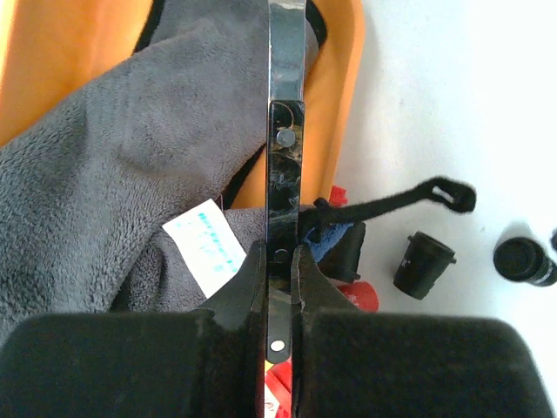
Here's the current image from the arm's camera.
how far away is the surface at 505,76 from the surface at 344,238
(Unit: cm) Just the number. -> 19.1
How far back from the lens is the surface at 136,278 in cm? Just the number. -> 15.6
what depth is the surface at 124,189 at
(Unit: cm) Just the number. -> 16.4
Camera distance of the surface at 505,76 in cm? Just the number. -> 27.0
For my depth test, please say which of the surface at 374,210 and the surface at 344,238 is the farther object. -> surface at 344,238
